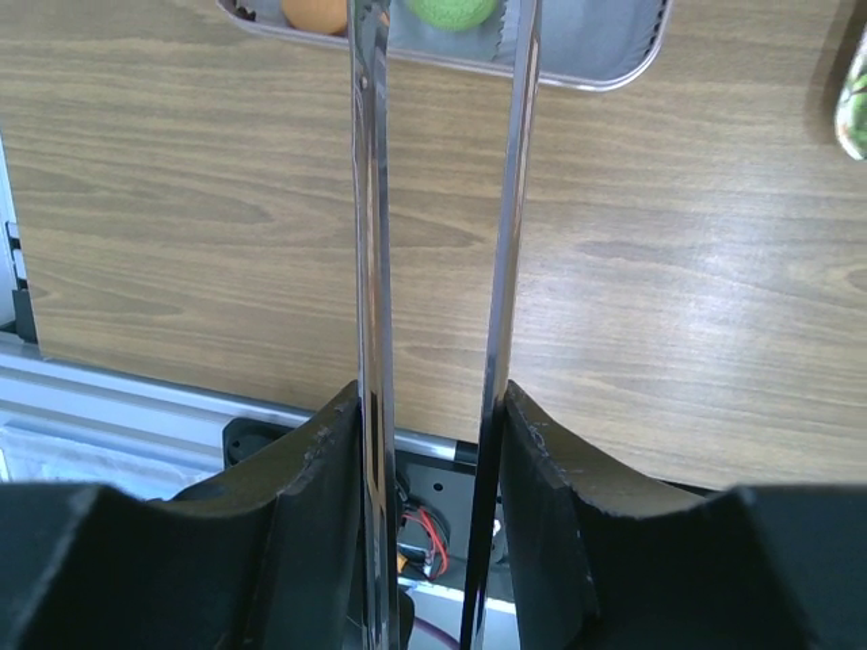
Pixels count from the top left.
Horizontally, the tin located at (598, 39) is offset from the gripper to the right.
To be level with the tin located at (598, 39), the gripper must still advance 0.173 metres.
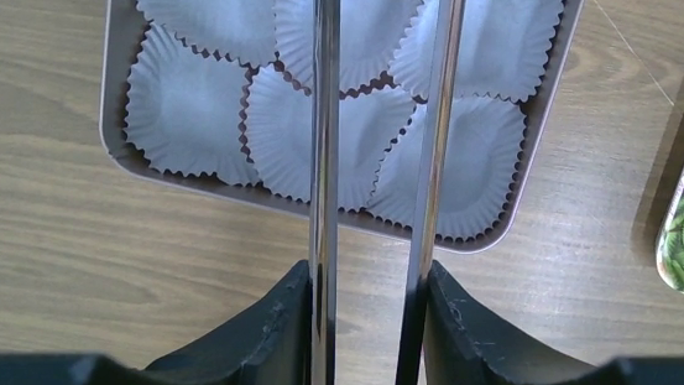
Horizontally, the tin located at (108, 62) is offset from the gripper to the left.
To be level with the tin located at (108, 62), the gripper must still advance 0.095 metres.
